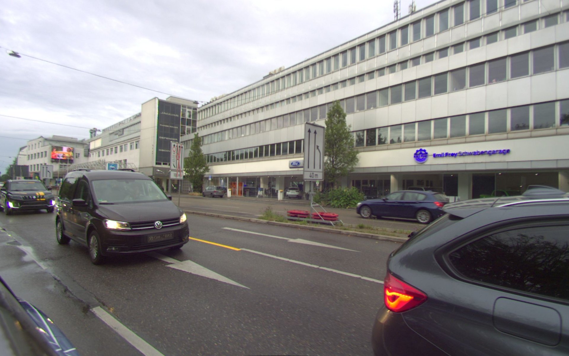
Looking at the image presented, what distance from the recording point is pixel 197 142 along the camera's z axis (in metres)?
50.4

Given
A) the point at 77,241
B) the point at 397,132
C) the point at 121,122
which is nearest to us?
the point at 77,241

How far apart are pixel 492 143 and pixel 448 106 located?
4163 millimetres

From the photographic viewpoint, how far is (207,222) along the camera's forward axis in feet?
36.8

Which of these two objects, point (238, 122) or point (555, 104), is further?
point (238, 122)

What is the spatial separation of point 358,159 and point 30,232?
24.9 meters

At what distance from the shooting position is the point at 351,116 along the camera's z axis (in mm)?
29735

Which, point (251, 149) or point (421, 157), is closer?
point (421, 157)

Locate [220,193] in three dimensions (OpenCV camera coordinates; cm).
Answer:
(-891, 241, 4382)

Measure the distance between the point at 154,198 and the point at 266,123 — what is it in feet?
116

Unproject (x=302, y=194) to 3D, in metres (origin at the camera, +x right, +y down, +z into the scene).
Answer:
(3.30, 2.44, 43.15)

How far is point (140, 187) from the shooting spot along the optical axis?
764 cm

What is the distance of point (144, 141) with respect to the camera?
6387 centimetres

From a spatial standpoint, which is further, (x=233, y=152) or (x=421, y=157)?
(x=233, y=152)

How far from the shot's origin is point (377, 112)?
89.9 feet

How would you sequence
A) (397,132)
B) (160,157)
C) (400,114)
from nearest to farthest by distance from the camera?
(400,114)
(397,132)
(160,157)

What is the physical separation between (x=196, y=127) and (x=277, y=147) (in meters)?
31.8

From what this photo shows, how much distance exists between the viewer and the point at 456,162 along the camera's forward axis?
22139 mm

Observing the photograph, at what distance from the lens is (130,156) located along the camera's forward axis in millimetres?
71031

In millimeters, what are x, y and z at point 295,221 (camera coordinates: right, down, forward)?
(567, 1574, 10864)

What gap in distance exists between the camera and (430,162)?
23.6 m

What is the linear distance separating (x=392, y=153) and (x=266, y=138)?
18.7 m

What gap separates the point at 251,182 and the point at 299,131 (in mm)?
35342
